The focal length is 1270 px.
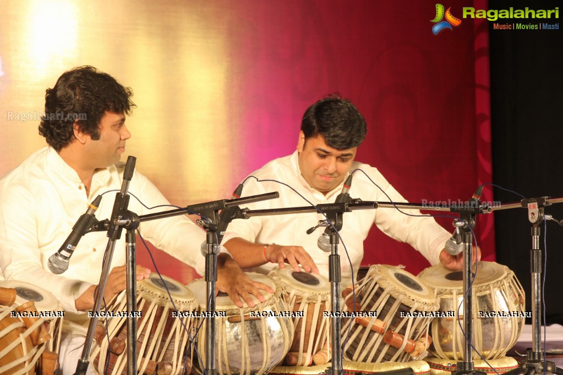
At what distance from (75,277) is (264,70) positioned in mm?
2700

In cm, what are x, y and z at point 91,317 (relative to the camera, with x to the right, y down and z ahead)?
(-74, 51, 497)

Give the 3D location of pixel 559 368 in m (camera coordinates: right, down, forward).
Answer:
(1.39, 0.91, 6.35)

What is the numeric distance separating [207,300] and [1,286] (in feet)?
2.99

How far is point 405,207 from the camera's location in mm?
5379

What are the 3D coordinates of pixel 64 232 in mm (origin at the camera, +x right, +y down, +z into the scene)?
(-1165, 243, 6805)

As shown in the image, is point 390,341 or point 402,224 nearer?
point 390,341

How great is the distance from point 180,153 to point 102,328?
3.05 m

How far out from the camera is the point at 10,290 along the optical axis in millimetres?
5227

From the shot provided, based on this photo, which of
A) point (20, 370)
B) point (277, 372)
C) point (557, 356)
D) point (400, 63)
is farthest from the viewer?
point (400, 63)

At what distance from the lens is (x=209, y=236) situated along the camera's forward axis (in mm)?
5031

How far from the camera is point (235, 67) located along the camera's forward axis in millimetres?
8805

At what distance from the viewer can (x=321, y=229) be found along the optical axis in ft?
26.8

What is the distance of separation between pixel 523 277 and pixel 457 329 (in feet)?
11.0

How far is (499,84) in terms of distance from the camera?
10086 millimetres

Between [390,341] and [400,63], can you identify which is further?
[400,63]

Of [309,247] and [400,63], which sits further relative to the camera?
[400,63]

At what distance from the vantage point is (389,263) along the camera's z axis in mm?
9883

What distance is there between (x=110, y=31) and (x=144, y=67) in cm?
34

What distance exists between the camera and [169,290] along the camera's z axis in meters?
5.83

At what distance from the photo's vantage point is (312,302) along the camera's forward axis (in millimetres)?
6383

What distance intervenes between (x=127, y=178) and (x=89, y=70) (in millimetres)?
2724

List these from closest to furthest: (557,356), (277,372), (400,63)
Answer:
(277,372) < (557,356) < (400,63)
